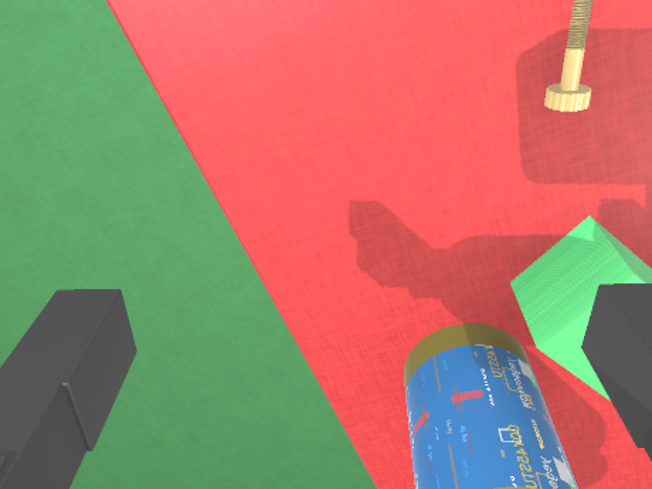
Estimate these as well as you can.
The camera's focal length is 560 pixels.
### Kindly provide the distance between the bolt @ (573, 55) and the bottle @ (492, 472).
141 mm.

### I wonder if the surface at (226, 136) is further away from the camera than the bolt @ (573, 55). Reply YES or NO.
YES.

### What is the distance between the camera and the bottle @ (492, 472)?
188 mm.

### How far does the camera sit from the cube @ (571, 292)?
208 mm.

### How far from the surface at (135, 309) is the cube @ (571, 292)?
1104 mm.

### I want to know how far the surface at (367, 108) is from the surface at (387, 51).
21 mm.

